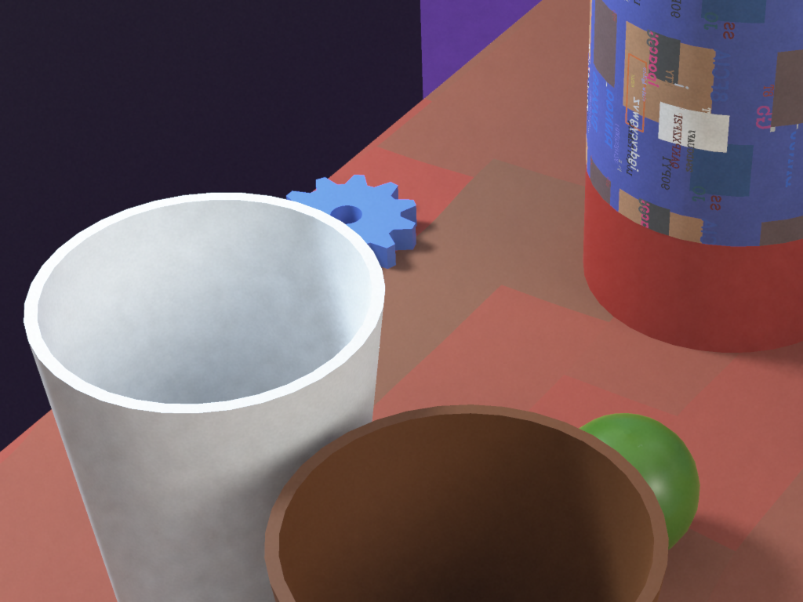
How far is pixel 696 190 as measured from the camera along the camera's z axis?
1.916ft

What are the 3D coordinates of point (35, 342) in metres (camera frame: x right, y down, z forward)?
(-0.082, 0.009, 0.457)

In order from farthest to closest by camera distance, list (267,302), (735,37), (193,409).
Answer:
(735,37) → (267,302) → (193,409)

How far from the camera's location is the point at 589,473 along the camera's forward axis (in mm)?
449

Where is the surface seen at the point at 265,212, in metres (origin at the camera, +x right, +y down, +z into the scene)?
(-0.033, -0.022, 0.499)

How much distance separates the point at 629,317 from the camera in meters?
0.627

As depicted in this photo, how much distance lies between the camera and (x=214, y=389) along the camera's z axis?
52.7 cm

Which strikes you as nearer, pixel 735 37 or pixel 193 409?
pixel 193 409

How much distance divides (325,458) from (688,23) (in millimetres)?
181

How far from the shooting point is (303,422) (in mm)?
449

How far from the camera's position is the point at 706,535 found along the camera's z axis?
0.556 metres

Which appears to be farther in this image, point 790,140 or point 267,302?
point 790,140

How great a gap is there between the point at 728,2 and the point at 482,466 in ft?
0.523

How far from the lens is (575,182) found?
692 mm

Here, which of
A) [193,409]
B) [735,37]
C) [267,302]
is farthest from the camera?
[735,37]

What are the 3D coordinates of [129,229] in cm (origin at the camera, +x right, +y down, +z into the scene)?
(-6.6, -1.7, 49.6)

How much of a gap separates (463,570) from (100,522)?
86 millimetres

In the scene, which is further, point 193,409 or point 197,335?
point 197,335

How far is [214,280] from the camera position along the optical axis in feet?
1.676

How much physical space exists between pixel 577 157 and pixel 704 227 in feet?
0.391

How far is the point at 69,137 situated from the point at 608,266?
493 mm

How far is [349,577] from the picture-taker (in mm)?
463

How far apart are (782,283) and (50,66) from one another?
0.520 meters
